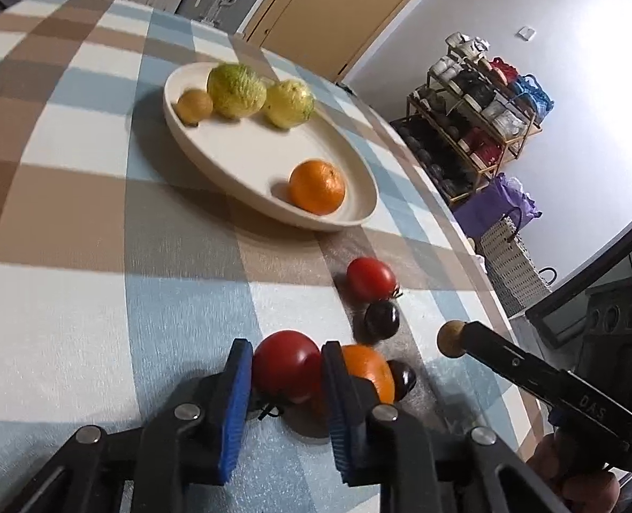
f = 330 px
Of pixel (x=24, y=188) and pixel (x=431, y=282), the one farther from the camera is pixel (x=431, y=282).
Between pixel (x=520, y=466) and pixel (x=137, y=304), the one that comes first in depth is pixel (x=520, y=466).
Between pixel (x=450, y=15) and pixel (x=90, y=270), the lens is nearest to pixel (x=90, y=270).
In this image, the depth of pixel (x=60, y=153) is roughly 0.137 metres.
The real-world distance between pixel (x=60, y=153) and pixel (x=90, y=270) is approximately 0.082 metres.
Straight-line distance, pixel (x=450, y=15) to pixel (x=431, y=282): 2.511 metres.
